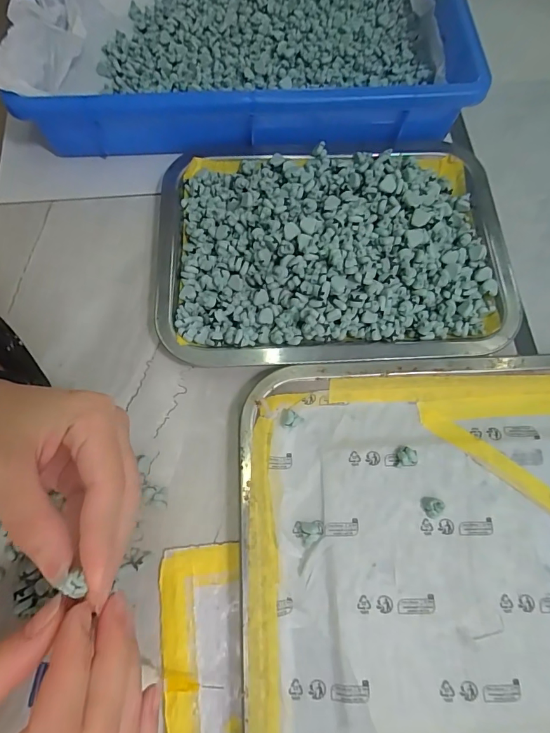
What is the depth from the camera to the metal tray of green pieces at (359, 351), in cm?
31.5
